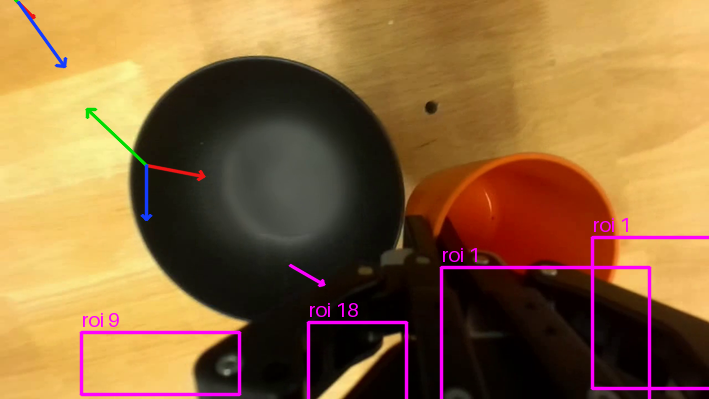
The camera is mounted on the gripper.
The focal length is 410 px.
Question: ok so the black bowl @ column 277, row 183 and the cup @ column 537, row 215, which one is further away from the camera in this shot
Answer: black bowl

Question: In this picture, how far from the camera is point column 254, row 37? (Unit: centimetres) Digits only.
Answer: 29.5

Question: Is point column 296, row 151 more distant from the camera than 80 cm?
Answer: no

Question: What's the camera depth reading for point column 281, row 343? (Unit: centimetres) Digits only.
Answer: 9.1

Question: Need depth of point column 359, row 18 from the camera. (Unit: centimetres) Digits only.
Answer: 28.7

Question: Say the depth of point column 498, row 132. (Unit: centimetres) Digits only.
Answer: 30.1

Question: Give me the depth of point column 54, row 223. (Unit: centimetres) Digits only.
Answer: 34.2

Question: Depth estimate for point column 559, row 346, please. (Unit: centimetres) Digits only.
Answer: 8.2

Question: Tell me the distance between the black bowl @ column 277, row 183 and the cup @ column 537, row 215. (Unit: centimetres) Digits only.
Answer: 19.0

